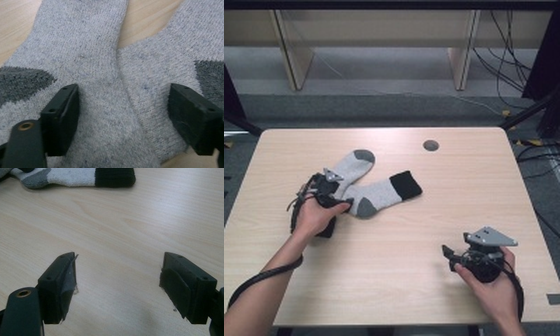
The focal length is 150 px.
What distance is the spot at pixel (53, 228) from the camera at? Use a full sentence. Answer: The camera sees the spot at pixel (53, 228) at a depth of 7.7 inches.
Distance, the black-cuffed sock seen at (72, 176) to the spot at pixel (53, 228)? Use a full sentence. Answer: The distance of the black-cuffed sock seen at (72, 176) from the spot at pixel (53, 228) is about 4.4 inches.
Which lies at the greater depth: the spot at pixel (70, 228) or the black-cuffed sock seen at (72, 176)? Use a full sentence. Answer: When the spot at pixel (70, 228) and the black-cuffed sock seen at (72, 176) are compared by camera distance, the farther is the black-cuffed sock seen at (72, 176).
